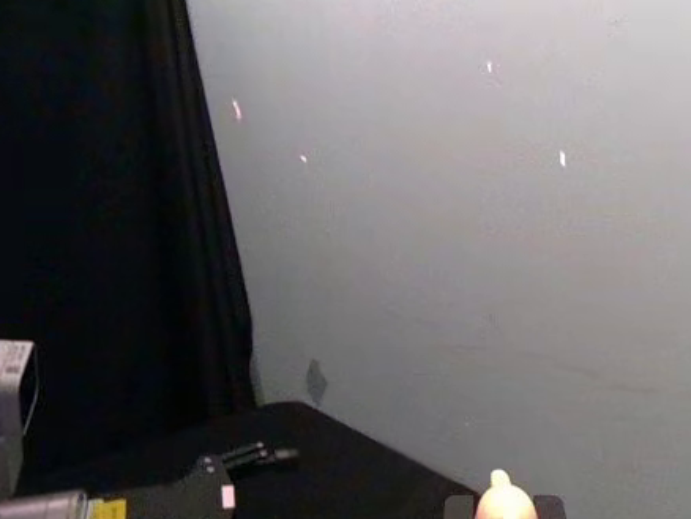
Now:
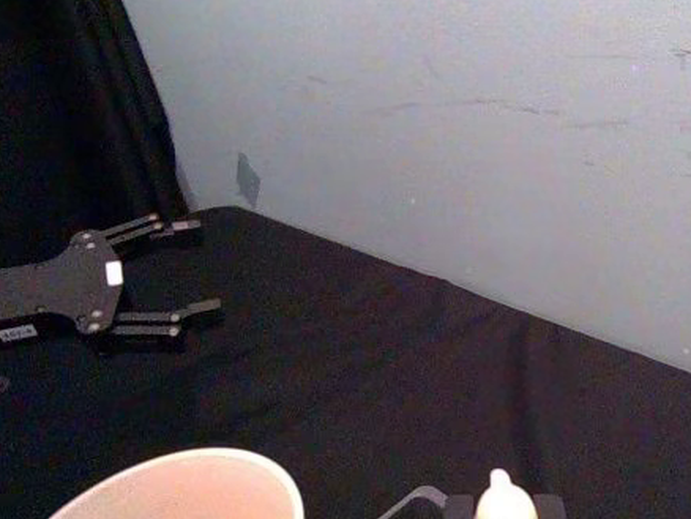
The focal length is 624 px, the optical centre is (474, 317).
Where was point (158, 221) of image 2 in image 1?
[263, 448]
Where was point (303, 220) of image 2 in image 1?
[363, 423]
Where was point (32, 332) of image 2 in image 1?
out of view
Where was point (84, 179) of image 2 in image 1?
[171, 367]
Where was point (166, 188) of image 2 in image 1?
[240, 382]
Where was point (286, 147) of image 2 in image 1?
[356, 361]
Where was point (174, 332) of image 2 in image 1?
out of view
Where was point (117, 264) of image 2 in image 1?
[231, 488]
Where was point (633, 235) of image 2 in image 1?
[663, 483]
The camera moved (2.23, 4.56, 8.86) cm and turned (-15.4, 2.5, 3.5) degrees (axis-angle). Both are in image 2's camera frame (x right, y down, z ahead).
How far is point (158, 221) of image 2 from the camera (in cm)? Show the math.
In image 1: (263, 448)
Lens distortion: small
With the camera's turn undone = (263, 448) rotated by (15.4, -2.5, -3.5) degrees = (240, 292)
Disparity in x = 240 - 158 = 82 px
Pixels from centre = 240 - 474 = -234 px
Depth = (focal length · move right - pixels from centre · move ahead) / disparity = (624 · 2.23 - (-234) · 8.86) / 82 = (1391.52 - (-2073.24)) / 82 = 3464.76 / 82 = 42.3 cm
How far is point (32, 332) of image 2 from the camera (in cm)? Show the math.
In image 1: out of view, so can't triangulate
Depth ≈ 35.7 cm
